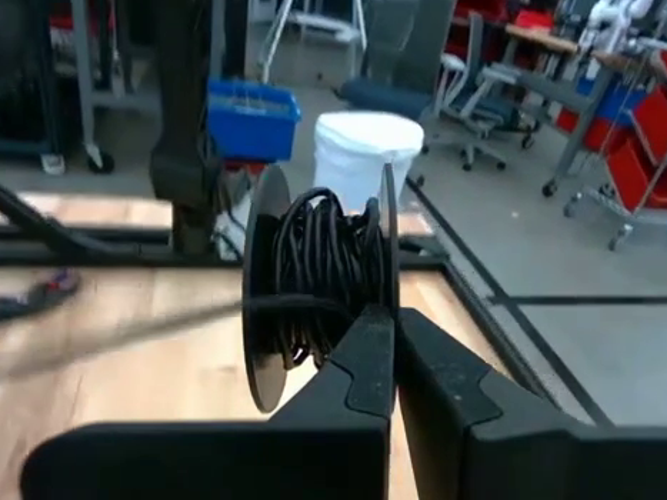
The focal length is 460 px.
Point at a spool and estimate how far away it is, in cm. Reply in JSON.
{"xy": [264, 357], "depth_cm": 11.7}
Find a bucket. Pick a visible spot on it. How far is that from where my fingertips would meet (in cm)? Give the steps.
Where the fingertips would meet: at (395, 324), depth: about 10.9 cm
Bucket: at (366, 140), depth: about 170.7 cm
Forward = object depth - fingertip depth = 170.7 - 10.9 = 159.8 cm
Right of the fingertips: about 4.7 cm
Down from the fingertips: about -40.5 cm
Total distance = sqrt(forward^2 + right^2 + down^2) = sqrt(159.8^2 + 4.7^2 + (-40.5)^2) = 164.9 cm
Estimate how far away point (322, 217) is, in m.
0.123
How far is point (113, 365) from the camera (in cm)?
45.0
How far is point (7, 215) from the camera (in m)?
0.508
